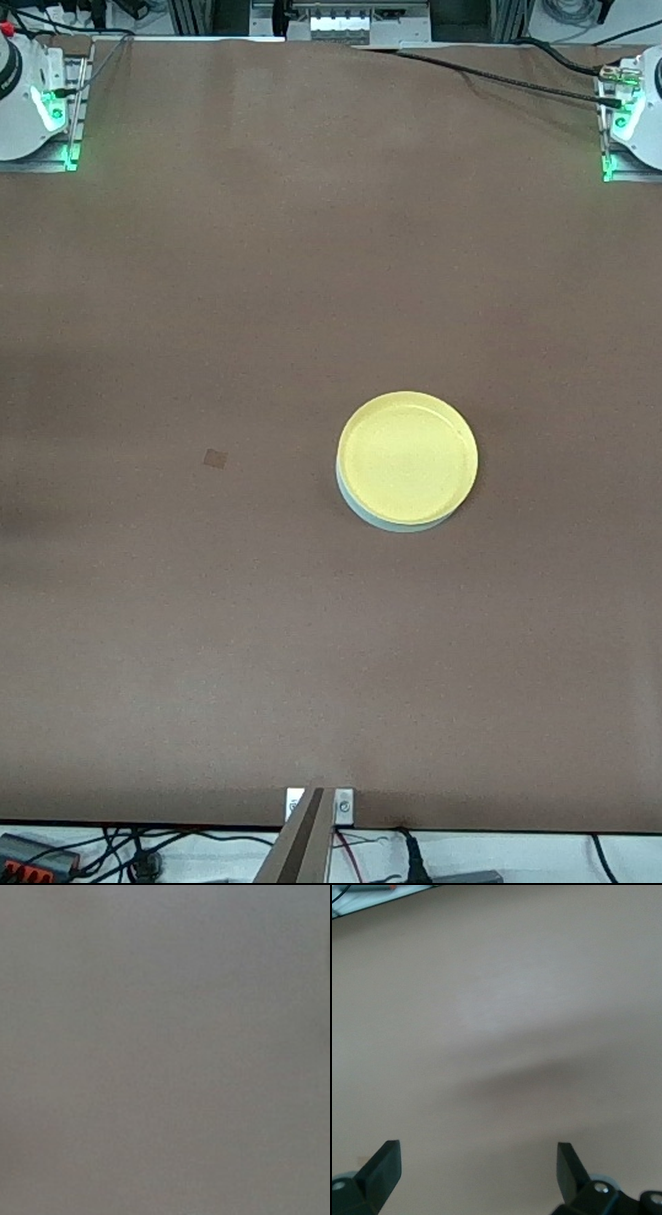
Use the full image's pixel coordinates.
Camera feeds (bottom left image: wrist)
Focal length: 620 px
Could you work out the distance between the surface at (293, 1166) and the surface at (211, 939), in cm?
About 22.6 cm apart.
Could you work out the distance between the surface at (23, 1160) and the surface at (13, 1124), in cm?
About 3.5 cm apart.
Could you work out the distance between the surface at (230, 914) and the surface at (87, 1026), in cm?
About 16.2 cm apart.
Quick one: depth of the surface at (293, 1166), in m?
Close to 0.620 m.
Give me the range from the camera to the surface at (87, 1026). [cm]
Looks like 55.6 cm.
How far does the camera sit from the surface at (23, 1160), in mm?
Approximately 567 mm.
